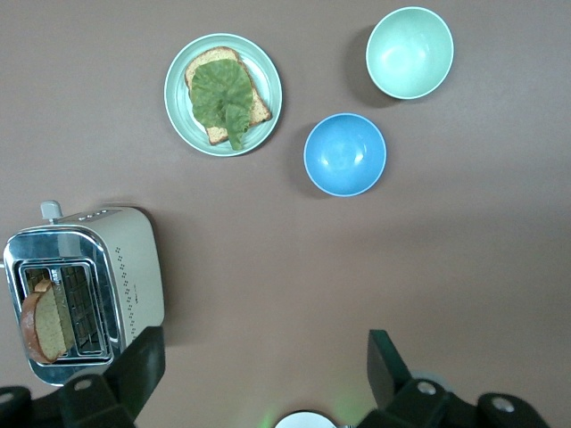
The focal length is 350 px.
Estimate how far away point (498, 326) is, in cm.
67.7
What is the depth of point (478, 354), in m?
0.689
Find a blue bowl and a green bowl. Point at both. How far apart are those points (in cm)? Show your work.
Blue bowl: pixel (345, 149), depth ≈ 59.9 cm
Green bowl: pixel (411, 45), depth ≈ 56.5 cm
Gap across the image ≈ 19.6 cm
Depth gap = 59.9 - 56.5 = 3.4 cm
Straight-line distance = √(gap across the image² + depth gap²) = √(19.6² + 3.4²) = 19.9 cm
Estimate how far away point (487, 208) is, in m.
0.631
